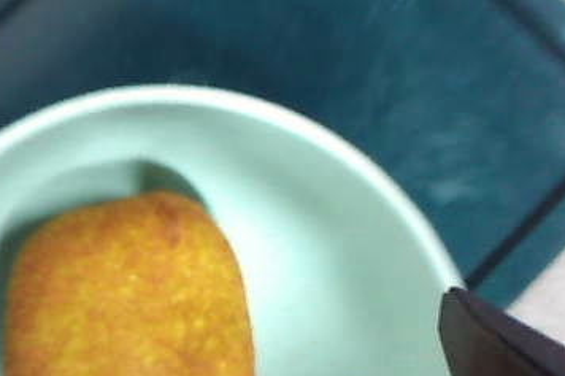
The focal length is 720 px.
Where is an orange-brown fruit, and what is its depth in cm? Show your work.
Pixel: (129, 352)
Edges: (2, 354), (253, 354)
Apparent size = 253 − 2 = 251 px
Actual size ≈ 5.4 cm
Distance from the camera = focal length × actual size ÷ apparent size = 720 × 5.4 ÷ 251 = 15.5 cm
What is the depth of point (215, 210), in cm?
18.8
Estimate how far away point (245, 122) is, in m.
0.154
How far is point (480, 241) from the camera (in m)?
0.200
